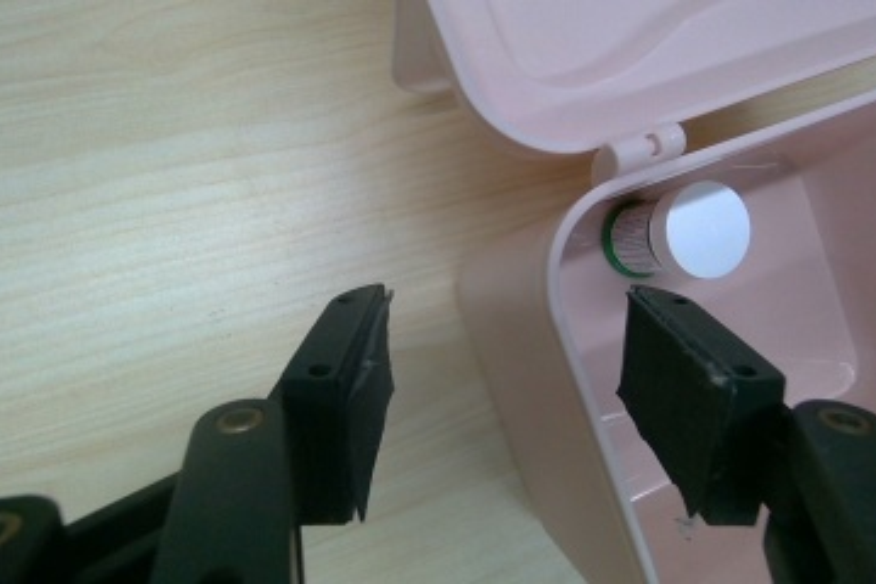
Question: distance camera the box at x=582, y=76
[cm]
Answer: 15.4 centimeters

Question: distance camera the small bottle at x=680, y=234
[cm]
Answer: 21.0 centimeters

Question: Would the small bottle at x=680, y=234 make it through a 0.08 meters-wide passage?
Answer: yes

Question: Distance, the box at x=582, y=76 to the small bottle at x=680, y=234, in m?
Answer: 0.087 meters

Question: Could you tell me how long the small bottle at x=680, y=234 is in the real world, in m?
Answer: 0.064 meters

